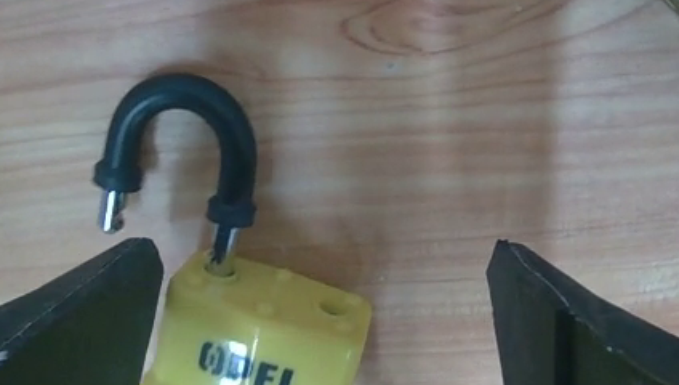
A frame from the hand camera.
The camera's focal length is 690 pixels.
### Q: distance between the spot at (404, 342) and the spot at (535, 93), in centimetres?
I get 6.9 centimetres.

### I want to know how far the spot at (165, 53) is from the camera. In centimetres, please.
Somewhere near 14.5 centimetres.

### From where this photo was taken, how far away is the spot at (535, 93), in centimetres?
It's 14.2 centimetres away.

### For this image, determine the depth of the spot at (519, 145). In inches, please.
About 5.8 inches from the camera.

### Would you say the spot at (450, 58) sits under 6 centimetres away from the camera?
no

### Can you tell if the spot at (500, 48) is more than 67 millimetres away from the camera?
yes

